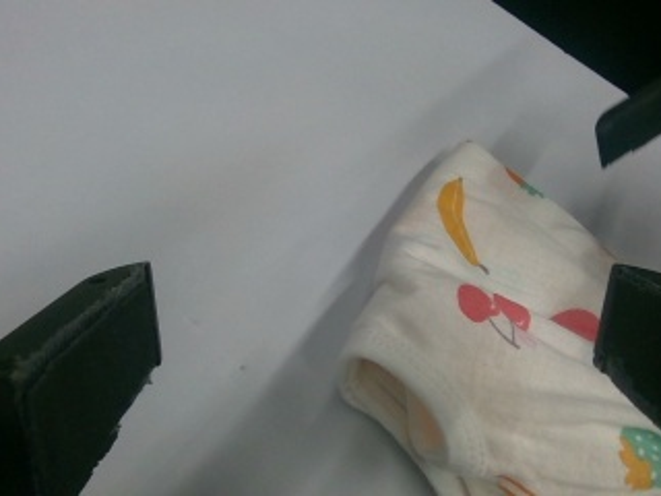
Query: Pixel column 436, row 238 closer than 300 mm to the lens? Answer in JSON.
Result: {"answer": true}
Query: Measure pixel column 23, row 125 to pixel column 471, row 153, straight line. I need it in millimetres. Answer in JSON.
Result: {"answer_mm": 191}
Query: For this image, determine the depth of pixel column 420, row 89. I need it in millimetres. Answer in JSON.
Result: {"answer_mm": 270}
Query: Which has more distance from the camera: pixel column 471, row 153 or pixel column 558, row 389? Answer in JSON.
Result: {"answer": "pixel column 471, row 153"}
